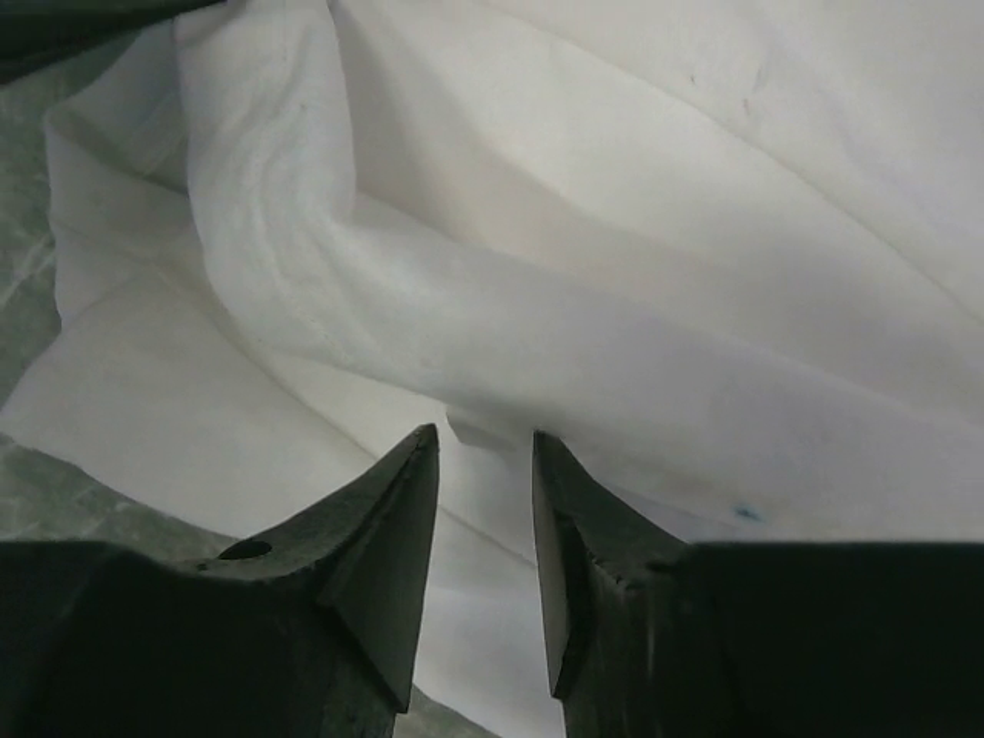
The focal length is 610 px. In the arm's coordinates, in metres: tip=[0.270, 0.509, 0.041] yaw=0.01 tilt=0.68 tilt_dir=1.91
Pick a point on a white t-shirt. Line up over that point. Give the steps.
White t-shirt: at (509, 308)
Spot straight below the gripper: (494, 427)
Offset right in the picture ≈ 0.007 m
Offset up in the picture ≈ 0.034 m
Picture right, in the arm's axes = (cos(yaw), sin(yaw)) = (cos(0.01), sin(0.01)) = (1.000, 0.010)
Picture up, in the arm's axes = (-sin(yaw), cos(yaw)) = (-0.010, 1.000)
Move = offset right · picture right + offset up · picture up = 0.007 · (1.000, 0.010) + 0.034 · (-0.010, 1.000) = (0.007, 0.034) m
Goal = tip + move = (0.270, 0.509) + (0.007, 0.034) = (0.277, 0.543) m
Distance to move = √(0.007² + 0.034²) = 0.035 m
Already lined up (within 0.02 m)? 0.035 ≥ 0.02, so no
